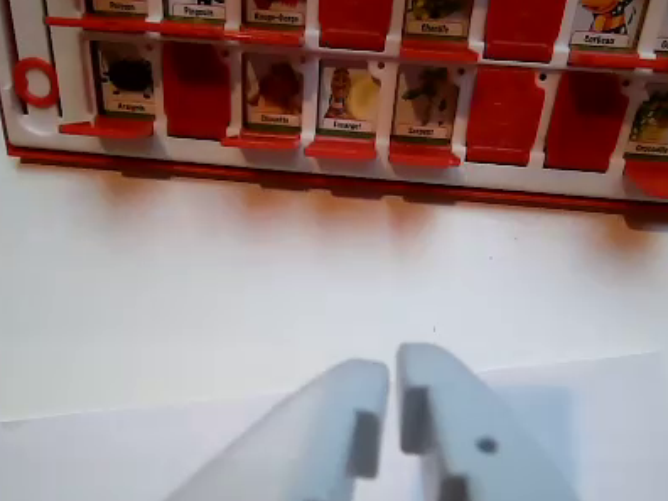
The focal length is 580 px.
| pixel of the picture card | column 123, row 83 |
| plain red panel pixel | column 196, row 88 |
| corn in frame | no |
